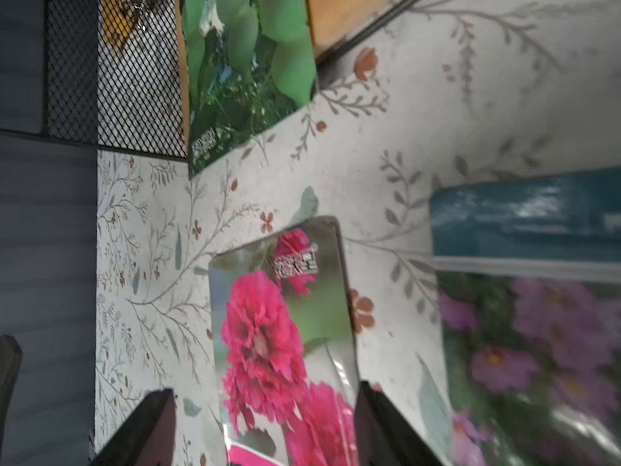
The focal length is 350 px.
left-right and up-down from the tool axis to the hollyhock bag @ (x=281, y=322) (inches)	right by 0.2, down by 1.3
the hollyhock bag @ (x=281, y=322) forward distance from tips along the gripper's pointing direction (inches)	2.7
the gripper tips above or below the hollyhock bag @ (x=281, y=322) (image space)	below
